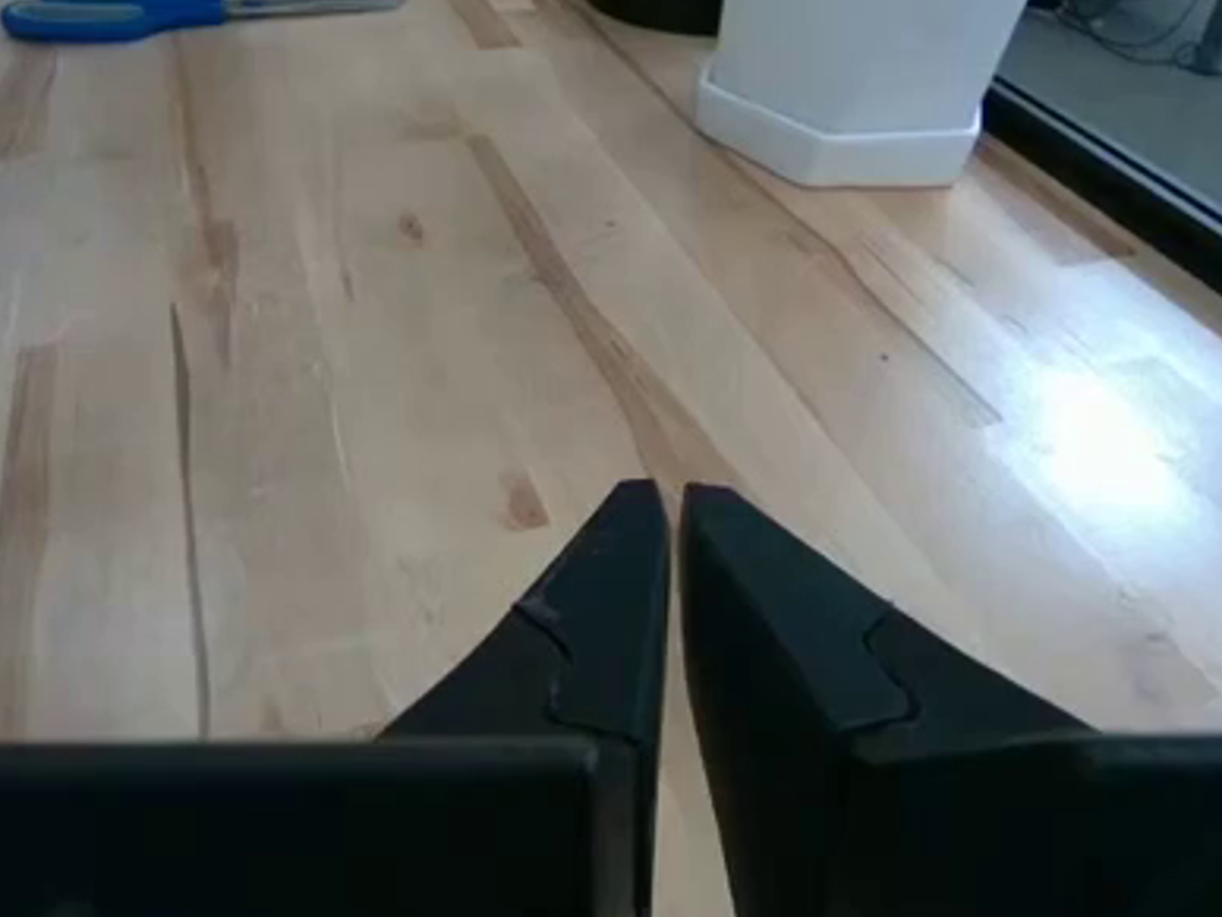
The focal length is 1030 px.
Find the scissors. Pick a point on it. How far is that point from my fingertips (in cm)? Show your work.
Where the fingertips would meet: at (693, 534), depth: about 10.9 cm
Scissors: at (89, 7), depth: about 49.7 cm
Forward = object depth - fingertip depth = 49.7 - 10.9 = 38.8 cm
Right of the fingertips: about -25.7 cm
Down from the fingertips: about -19.0 cm
Distance = sqrt(forward^2 + right^2 + down^2) = sqrt(38.8^2 + (-25.7)^2 + (-19.0)^2) = 50.3 cm
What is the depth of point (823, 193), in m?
0.414
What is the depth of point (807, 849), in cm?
6.4
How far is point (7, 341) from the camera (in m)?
0.304
